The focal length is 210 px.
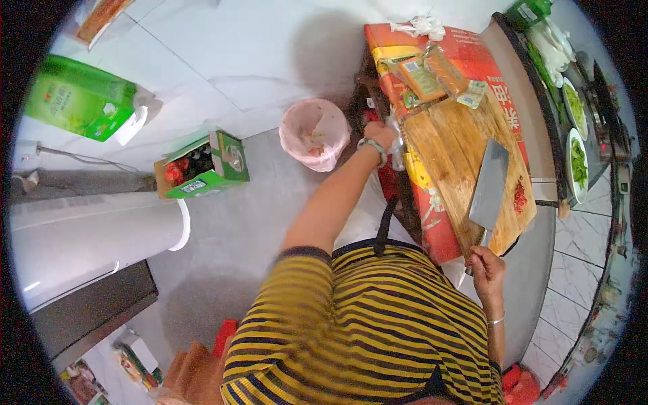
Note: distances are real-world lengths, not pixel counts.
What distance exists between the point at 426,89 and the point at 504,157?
252mm

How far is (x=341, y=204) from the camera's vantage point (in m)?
0.329

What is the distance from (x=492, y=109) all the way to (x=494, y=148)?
3.94 inches

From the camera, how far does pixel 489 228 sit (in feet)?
1.198

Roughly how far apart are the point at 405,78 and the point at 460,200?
0.898 feet

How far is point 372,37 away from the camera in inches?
14.11

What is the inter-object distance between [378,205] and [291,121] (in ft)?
1.787

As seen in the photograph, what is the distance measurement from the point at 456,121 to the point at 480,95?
9.1 cm

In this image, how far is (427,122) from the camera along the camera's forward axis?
356 millimetres

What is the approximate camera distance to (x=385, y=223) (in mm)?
499

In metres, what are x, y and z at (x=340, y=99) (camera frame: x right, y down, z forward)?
(0.040, -0.407, 0.727)

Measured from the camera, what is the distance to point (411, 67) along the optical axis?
341 millimetres

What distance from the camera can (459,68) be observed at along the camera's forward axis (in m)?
0.338

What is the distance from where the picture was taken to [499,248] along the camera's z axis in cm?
38.1

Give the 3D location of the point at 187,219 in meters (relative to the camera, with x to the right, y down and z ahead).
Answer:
(-0.836, 0.083, 1.004)

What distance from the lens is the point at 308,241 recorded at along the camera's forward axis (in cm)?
30.7

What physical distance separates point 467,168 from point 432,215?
130 mm

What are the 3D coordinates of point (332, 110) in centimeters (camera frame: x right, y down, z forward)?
(0.7, -37.5, 76.6)
